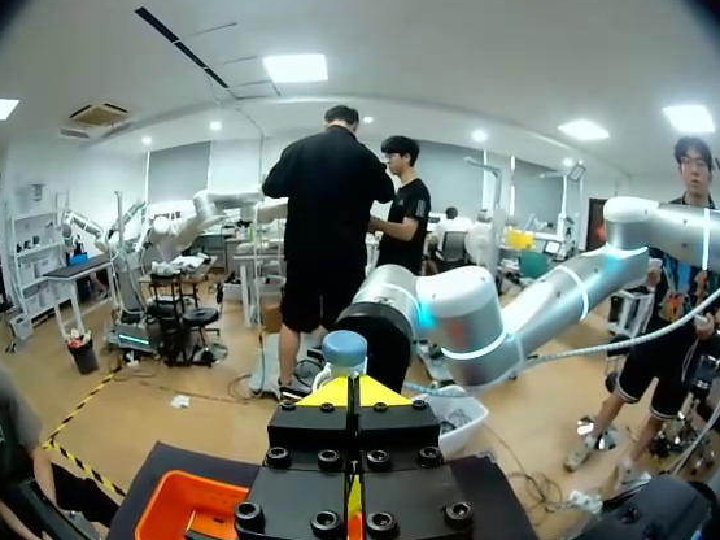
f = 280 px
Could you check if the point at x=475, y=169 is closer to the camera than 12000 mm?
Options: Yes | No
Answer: Yes
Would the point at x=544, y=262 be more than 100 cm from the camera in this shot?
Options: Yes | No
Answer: Yes
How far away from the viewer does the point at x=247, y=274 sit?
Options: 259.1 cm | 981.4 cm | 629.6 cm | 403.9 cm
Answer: 259.1 cm
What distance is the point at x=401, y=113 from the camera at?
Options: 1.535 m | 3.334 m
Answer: 3.334 m
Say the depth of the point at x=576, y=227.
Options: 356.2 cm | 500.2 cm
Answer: 356.2 cm
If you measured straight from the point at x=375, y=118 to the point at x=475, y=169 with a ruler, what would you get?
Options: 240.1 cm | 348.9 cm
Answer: 240.1 cm
